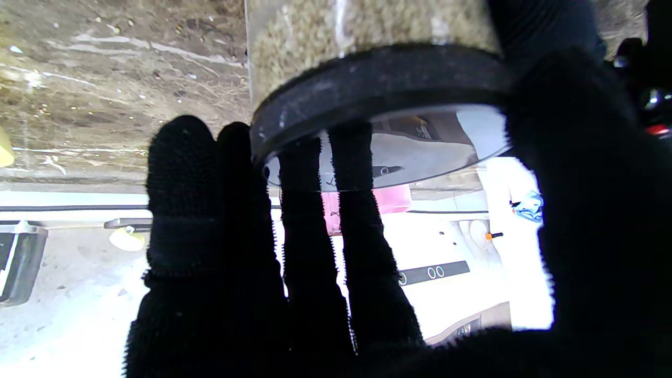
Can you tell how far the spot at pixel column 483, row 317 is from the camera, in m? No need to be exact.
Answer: ~0.81m
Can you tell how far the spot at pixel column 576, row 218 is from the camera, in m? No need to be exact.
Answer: ~0.05m
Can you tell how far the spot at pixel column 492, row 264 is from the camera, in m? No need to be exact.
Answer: ~0.94m
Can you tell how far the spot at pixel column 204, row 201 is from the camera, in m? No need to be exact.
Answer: ~0.08m
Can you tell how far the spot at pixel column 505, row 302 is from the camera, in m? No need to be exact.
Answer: ~0.89m
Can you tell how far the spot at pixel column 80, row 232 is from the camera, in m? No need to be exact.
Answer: ~0.42m
